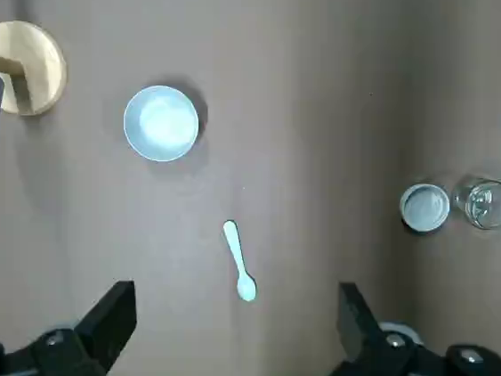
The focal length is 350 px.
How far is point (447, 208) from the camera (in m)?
0.604
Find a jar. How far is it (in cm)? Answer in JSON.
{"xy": [490, 204], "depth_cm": 58.9}
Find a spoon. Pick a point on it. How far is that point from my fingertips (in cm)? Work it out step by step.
Where the fingertips would meet: at (238, 288), depth ≈ 15.6 cm
Spoon: at (240, 265), depth ≈ 62.7 cm
Ahead = object depth − fingertip depth = 62.7 − 15.6 = 47.1 cm
Right of the fingertips ≈ -2.1 cm
Down from the fingertips ≈ 11.1 cm
Straight-line distance = √(ahead² + right² + down²) = √(47.1² + (-2.1)² + 11.1²) = 48.4 cm
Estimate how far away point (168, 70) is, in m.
0.577
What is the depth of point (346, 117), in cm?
59.4
